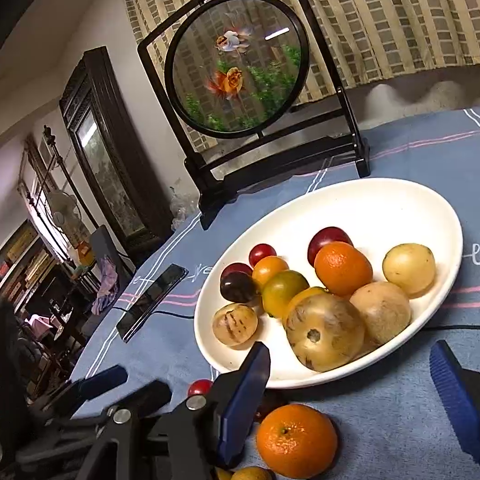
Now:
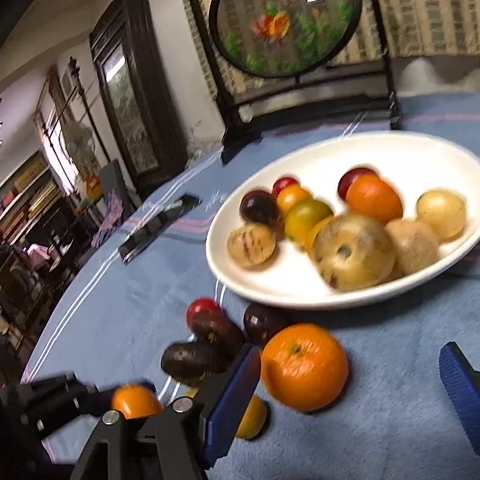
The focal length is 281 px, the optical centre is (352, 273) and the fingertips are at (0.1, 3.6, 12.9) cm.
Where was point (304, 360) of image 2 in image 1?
[293, 439]
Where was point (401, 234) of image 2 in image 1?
[369, 304]
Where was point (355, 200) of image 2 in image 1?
[322, 272]
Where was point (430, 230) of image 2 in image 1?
[397, 291]
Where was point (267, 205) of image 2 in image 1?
[243, 283]
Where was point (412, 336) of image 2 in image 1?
[394, 398]
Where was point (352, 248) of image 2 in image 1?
[320, 332]
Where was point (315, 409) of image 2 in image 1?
[313, 476]
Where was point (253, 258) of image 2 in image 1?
[239, 338]
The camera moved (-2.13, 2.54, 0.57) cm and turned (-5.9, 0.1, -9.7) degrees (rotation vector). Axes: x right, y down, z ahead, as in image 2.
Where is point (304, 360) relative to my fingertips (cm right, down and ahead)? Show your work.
Same point in image 1: (293, 439)
Lens distortion: too large to triangulate
Depth by eye ≈ 12.4 cm
Right of the camera ≈ -2.2 cm
Down from the camera ≈ 4.0 cm
From the fingertips = (right, down, depth) - fingertips = (-2.2, 4.0, 12.4) - (0.1, 3.6, 12.9) = (-2.3, 0.4, -0.5) cm
Would closing now pinch that exact spot? maybe
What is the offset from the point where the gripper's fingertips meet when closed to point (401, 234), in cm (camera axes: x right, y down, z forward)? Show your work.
Same point in image 1: (369, 304)
Lens distortion: small
Corrected for the turn = (369, 304) rotated by (5.9, -0.1, 9.7) degrees = (365, 277)
Shift in y = 277 - 234 = 43 px
Pixels from centre = 277 - 273 = 4 px
Depth = (focal length * move down - pixels from centre * move ahead) / shift = (281 * 2.54 - 4 * 0.57) / 43 = (713.74 - 2.28) / 43 = 711.46 / 43 = 16.5 cm
Right of the camera = (x - centre x) * depth / focal length = (401 - 352) * 16.5 / 281 = 2.9 cm
Down from the camera = (y - centre y) * depth / focal length = (234 - 273) * 16.5 / 281 = -2.3 cm
From the fingertips = (right, down, depth) - fingertips = (2.9, -2.3, 16.5) - (0.1, 3.6, 12.9) = (2.8, -5.9, 3.6) cm
Would closing now pinch that exact spot? no
